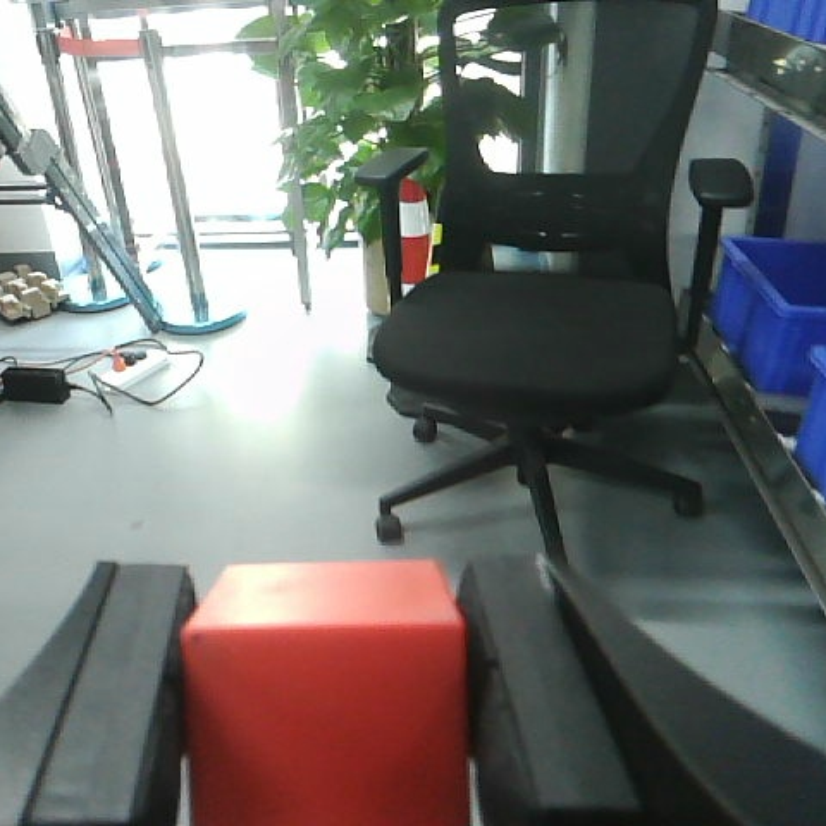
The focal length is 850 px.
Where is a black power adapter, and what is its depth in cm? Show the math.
Pixel: (38, 381)
Endpoints: (3, 383), (70, 387)
Size in pixels = sqrt((70 - 3)**2 + (387 - 383)**2) = 67 px
Actual size ~ 18.2 cm
Depth = focal length * actual size / size in pixels = 850 * 18.2 / 67 = 230.9 cm
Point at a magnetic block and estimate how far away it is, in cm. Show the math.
Pixel: (324, 706)
Endpoints: (185, 696), (467, 692)
Size in pixels = sqrt((467 - 185)**2 + (696 - 692)**2) = 282 px
Actual size ~ 3.0 cm
Depth = focal length * actual size / size in pixels = 850 * 3.0 / 282 = 9.0 cm
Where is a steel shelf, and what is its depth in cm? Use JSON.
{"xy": [775, 472], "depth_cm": 122.4}
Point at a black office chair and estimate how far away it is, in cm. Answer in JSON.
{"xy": [530, 338], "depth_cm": 136.0}
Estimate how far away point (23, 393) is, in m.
2.266
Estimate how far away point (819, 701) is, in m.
1.228
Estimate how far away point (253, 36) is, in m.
2.341
